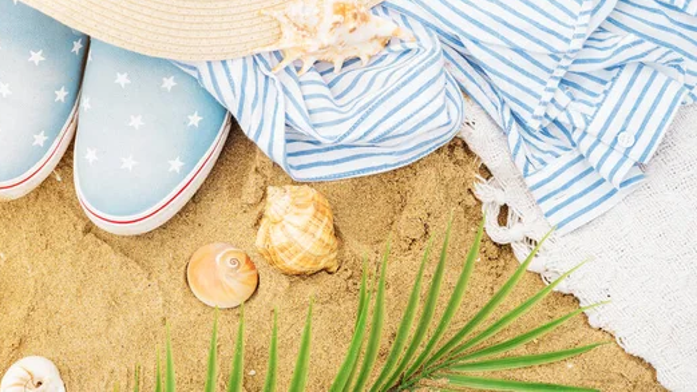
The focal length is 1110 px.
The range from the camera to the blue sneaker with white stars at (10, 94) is 0.76 m.
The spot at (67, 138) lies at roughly 0.79 m from the camera.
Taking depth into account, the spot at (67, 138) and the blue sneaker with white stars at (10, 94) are 0.05 m apart.
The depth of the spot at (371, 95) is 0.74 m.
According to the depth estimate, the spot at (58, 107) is 0.77 m from the camera.
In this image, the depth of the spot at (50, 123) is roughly 0.77 m.
